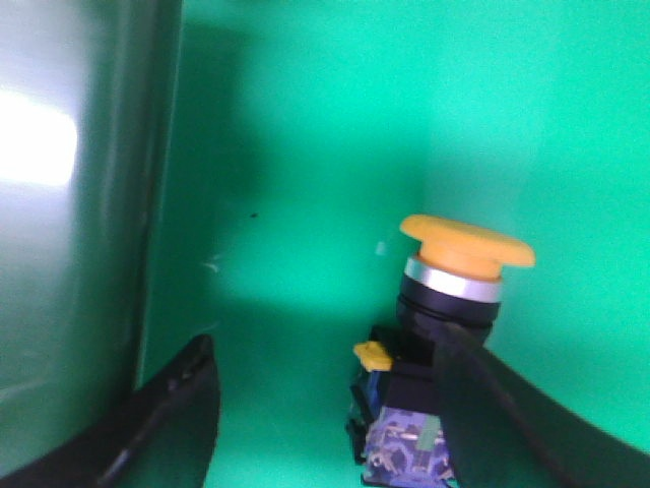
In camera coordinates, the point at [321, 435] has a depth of 17.3 cm.
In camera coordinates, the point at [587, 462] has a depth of 6.4 cm.
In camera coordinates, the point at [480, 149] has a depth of 17.0 cm.
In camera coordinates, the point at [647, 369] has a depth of 19.2 cm.
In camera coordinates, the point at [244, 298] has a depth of 16.3 cm.
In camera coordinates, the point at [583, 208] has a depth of 18.1 cm.
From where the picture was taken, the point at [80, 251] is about 8.9 cm away.
